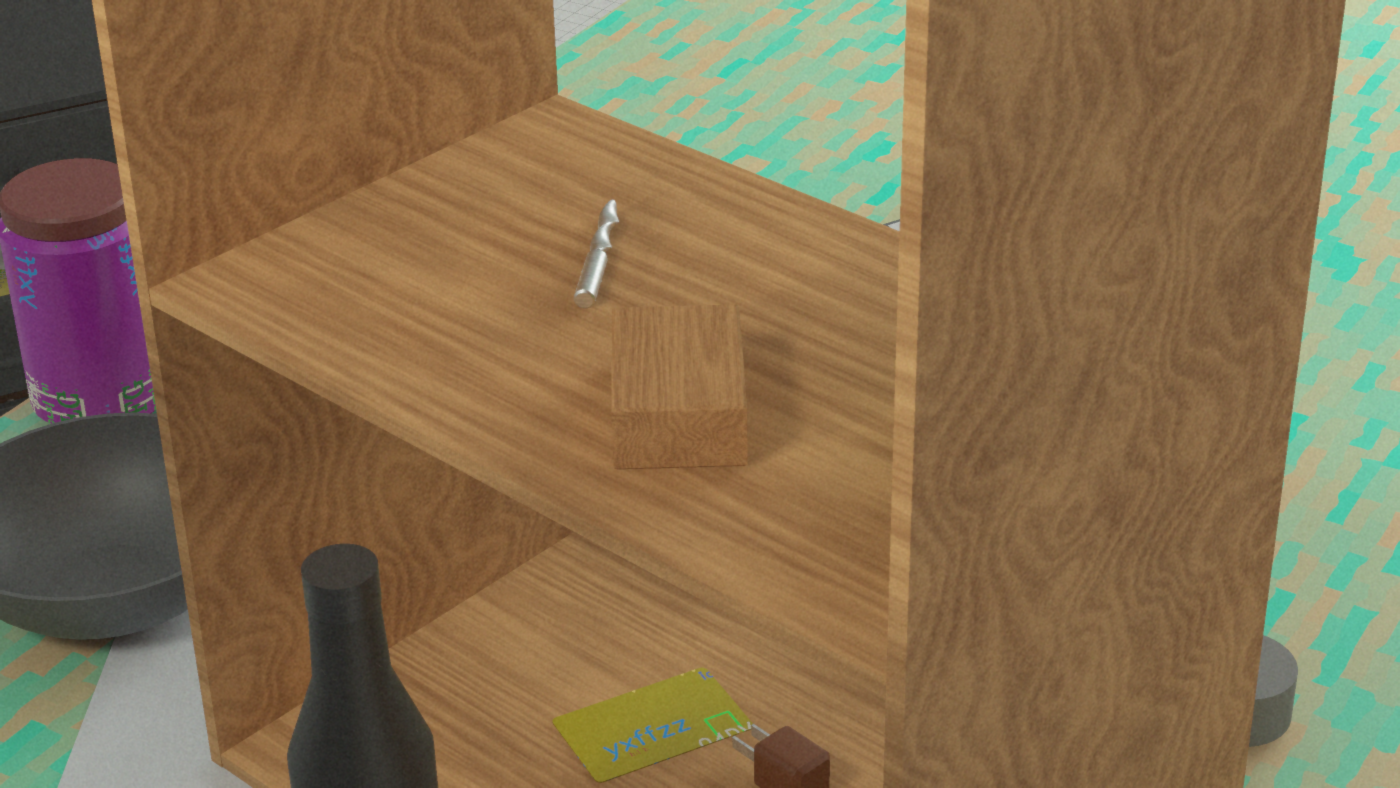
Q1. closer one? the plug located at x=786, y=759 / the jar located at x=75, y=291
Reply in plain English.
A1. The plug is closest.

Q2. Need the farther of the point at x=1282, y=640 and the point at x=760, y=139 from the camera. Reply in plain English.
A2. The point at x=760, y=139 lies farther out.

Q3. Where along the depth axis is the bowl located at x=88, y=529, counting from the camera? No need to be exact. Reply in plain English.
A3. Roughly 140 cm from the viewpoint.

